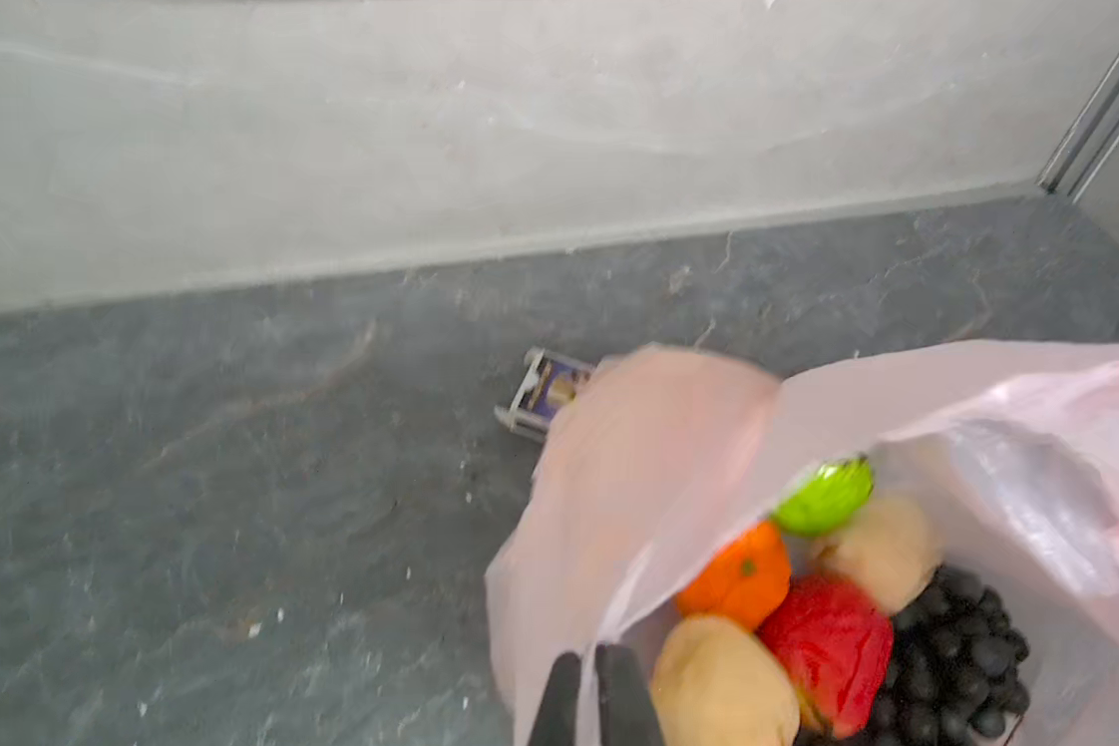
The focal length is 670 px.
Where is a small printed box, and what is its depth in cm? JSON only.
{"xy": [546, 388], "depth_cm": 48.9}
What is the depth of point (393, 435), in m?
0.473
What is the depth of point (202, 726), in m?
0.349
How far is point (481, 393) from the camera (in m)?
0.504
